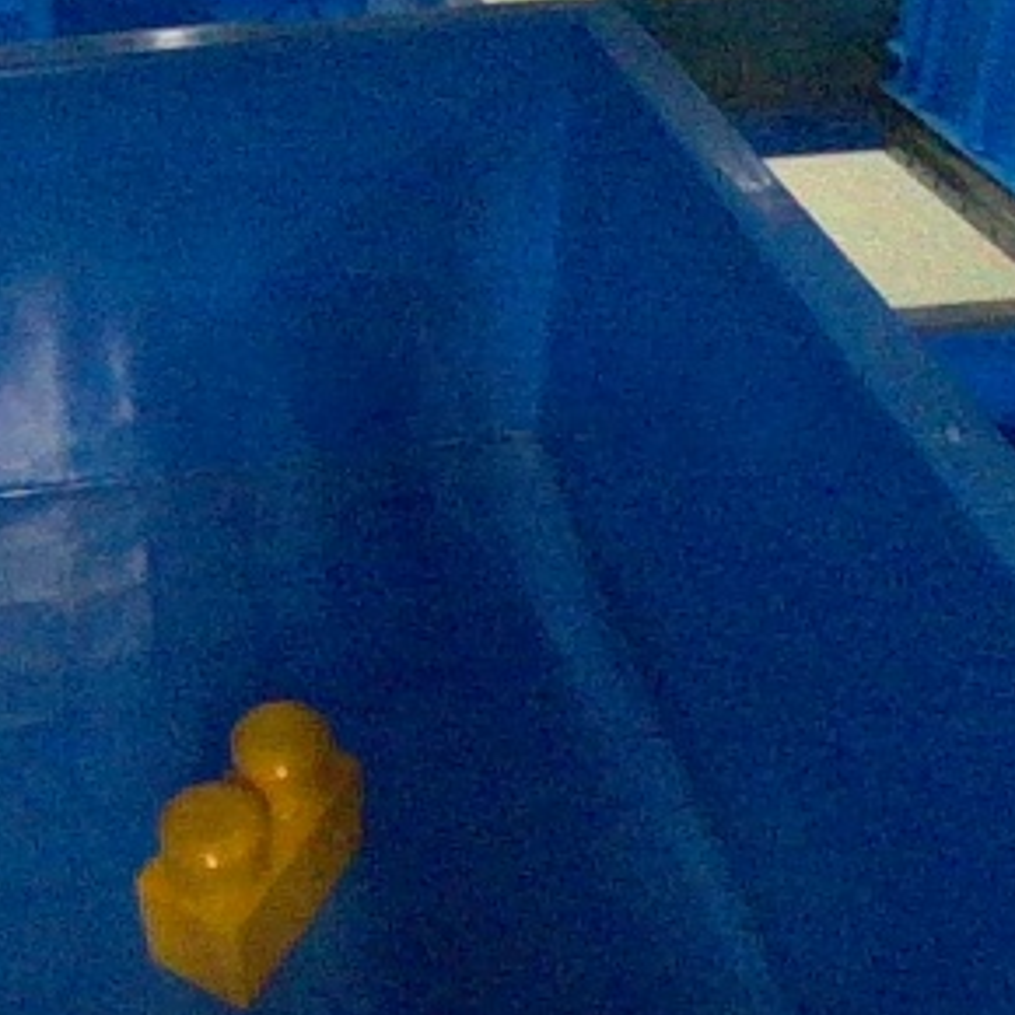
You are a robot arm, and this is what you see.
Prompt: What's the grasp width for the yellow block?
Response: About 75 millimeters.

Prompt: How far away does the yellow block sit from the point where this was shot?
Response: Its depth is about 347 millimeters.

